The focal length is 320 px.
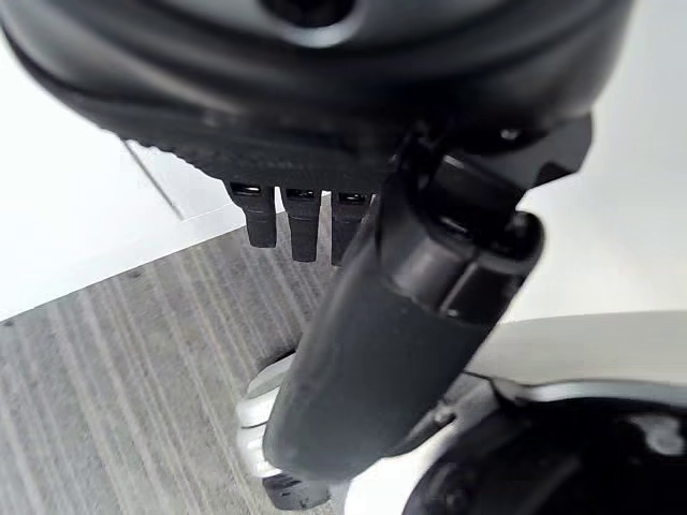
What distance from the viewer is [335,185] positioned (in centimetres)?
7.6

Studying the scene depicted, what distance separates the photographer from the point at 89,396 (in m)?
0.526

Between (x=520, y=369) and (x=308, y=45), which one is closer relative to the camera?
(x=308, y=45)

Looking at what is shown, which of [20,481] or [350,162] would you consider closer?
[350,162]

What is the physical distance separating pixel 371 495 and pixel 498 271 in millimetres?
86

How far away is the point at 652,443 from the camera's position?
0.069 metres

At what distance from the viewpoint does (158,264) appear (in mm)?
598

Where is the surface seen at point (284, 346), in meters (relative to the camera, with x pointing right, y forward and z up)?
(-0.132, 0.581, -0.134)

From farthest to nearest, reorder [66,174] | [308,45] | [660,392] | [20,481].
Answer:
[20,481] → [66,174] → [660,392] → [308,45]

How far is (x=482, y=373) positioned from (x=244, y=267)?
580mm

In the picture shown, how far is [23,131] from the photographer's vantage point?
0.283 metres

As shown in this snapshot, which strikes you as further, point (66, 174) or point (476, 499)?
point (66, 174)

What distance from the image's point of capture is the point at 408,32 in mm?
40

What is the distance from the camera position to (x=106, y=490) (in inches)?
19.38

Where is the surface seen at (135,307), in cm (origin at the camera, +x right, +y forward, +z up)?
(-39.4, 57.4, -6.4)

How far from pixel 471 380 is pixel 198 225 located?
0.568 m

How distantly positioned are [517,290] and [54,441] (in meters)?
0.724

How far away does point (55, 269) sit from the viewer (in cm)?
48.7

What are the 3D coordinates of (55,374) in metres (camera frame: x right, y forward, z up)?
(-0.498, 0.528, -0.170)

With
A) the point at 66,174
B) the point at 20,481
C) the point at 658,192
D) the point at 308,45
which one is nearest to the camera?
the point at 308,45

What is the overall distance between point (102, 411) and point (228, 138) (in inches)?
26.00

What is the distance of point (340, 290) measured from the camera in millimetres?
60

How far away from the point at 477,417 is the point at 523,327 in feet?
0.110
